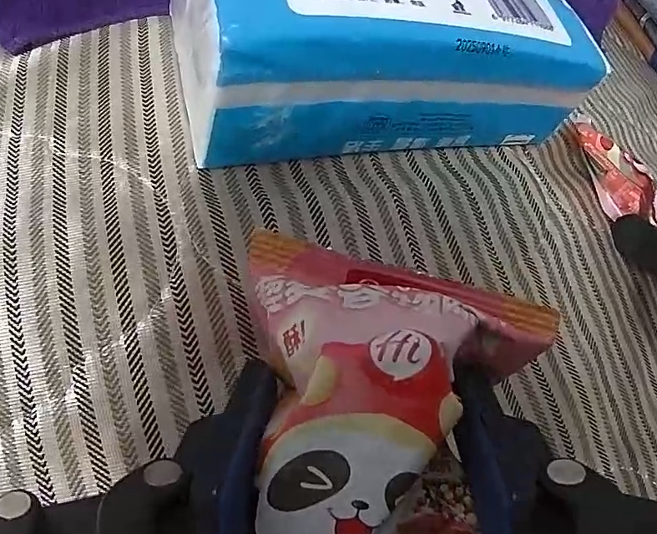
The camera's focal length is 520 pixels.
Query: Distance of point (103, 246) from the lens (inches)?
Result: 5.4
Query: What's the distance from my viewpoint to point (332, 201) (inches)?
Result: 6.6
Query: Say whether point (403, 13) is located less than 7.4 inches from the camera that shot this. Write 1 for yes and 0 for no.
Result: 1
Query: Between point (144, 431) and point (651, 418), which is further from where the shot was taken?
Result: point (651, 418)
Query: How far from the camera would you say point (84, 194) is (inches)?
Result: 5.6
